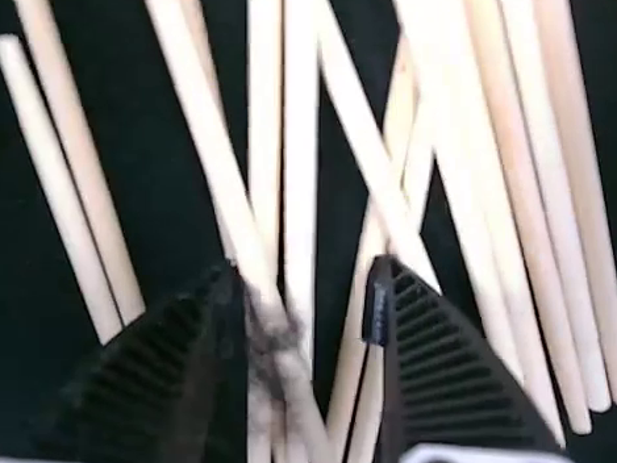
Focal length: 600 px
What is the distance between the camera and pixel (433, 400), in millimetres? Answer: About 94 millimetres.
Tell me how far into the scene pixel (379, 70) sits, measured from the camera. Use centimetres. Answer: About 11.4 centimetres.
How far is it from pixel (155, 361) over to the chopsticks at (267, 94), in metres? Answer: About 0.054 metres.
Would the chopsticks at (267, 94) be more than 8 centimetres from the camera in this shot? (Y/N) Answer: Y.
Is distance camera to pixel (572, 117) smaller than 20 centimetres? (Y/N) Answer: Y.
